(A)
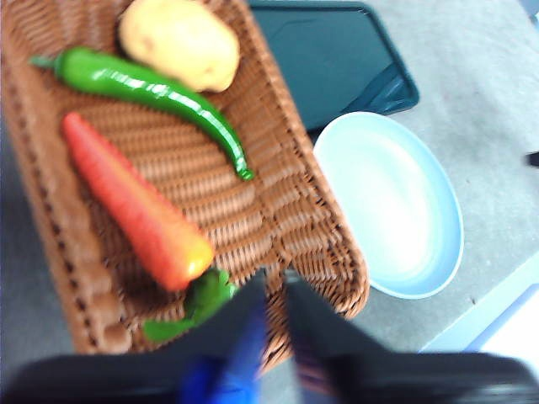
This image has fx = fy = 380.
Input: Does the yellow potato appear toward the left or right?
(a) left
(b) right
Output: a
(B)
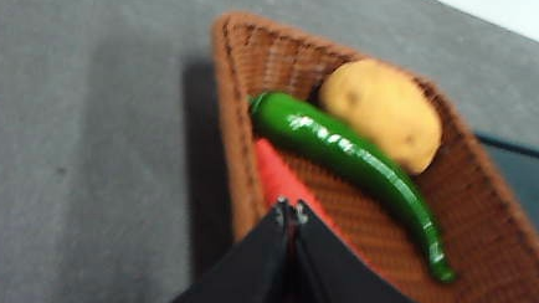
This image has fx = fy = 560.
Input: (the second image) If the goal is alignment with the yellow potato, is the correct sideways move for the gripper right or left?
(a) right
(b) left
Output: a
